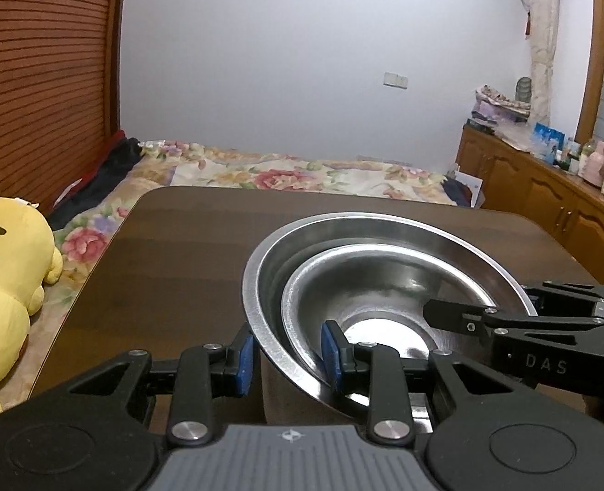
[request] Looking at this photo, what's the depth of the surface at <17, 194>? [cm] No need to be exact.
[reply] Around 63 cm.
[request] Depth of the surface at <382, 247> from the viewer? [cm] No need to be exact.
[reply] 23 cm.
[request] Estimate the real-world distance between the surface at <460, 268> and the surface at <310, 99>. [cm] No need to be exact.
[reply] Just about 207 cm.
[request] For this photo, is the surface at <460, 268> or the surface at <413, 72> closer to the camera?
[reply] The nearer one is the surface at <460, 268>.
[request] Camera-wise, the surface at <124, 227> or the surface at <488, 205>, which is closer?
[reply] Should be the surface at <124, 227>.
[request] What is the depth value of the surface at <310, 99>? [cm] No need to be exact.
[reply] It's 207 cm away.
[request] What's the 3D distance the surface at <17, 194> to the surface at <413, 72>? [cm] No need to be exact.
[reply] Looks like 225 cm.
